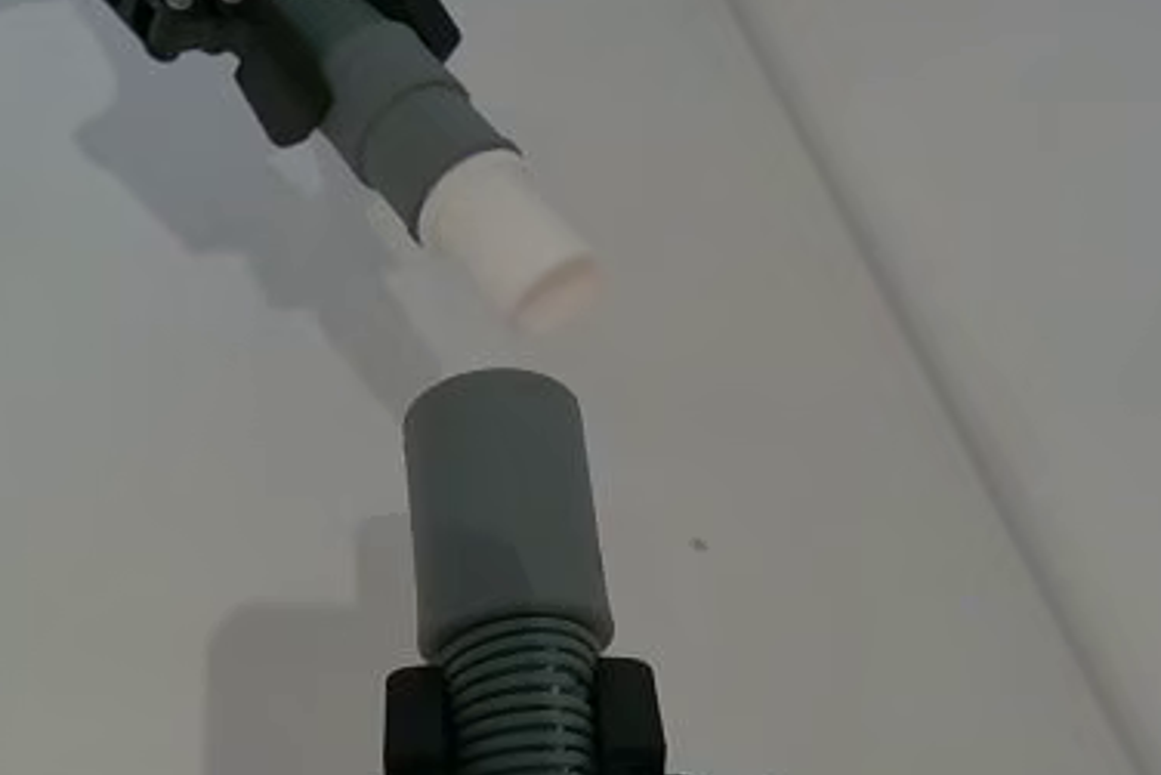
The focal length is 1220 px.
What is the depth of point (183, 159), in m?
0.368
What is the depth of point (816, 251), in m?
0.469
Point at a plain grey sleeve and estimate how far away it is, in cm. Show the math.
Location: (504, 501)
Opposite edges: (413, 518), (591, 502)
Size in pixels = √((591 − 413)² + (518 − 502)²) = 179 px
True size ≈ 2.6 cm
Distance = focal length × true size ÷ size in pixels = 1220 × 2.6 ÷ 179 = 17.7 cm
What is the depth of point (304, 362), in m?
0.350
